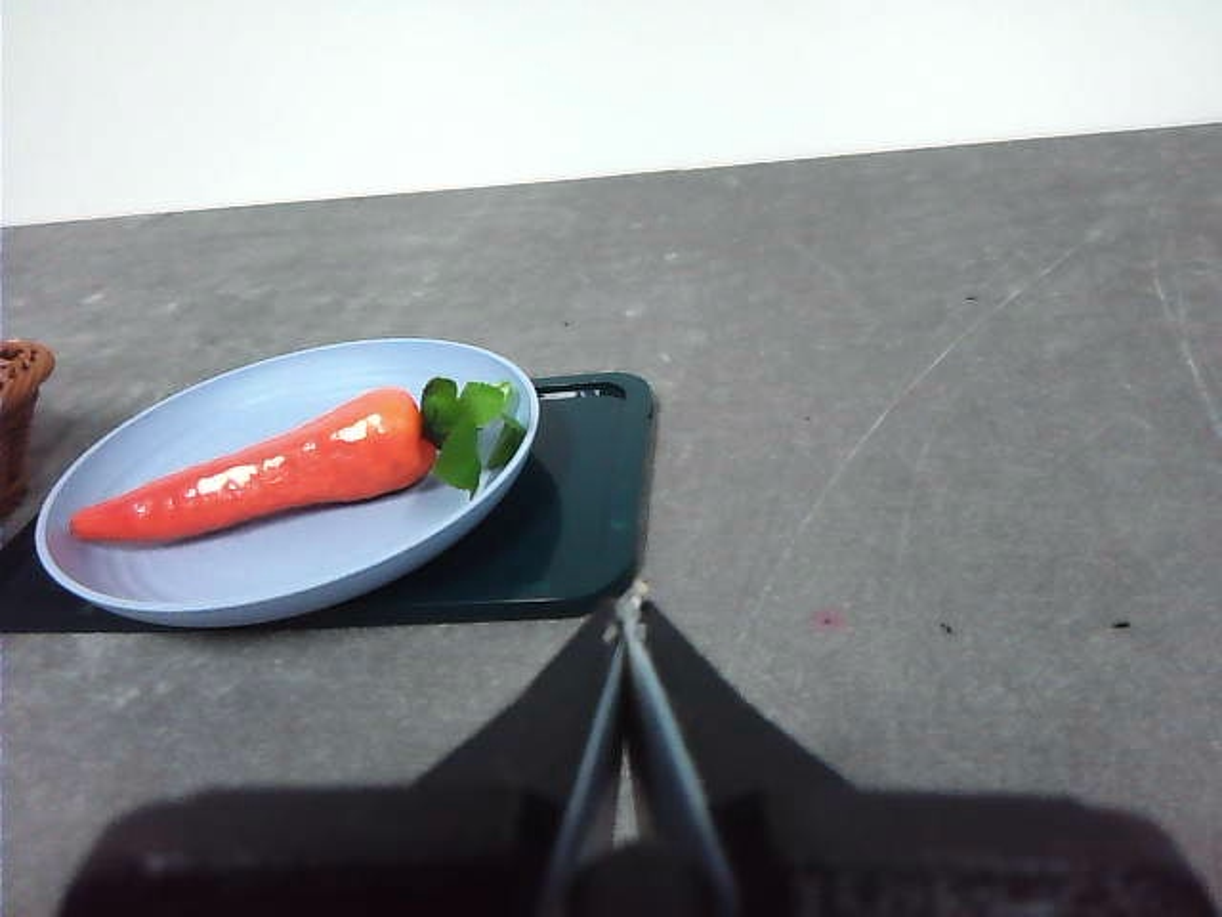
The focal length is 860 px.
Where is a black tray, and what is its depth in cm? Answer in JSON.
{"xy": [558, 545], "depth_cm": 32.2}
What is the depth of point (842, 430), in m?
0.373
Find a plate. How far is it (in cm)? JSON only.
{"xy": [287, 564], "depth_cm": 32.8}
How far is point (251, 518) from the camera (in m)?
0.353
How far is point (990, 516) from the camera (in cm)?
31.5
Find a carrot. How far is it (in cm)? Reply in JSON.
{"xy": [363, 449], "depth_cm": 33.5}
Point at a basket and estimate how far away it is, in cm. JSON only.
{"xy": [27, 362], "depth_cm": 38.2}
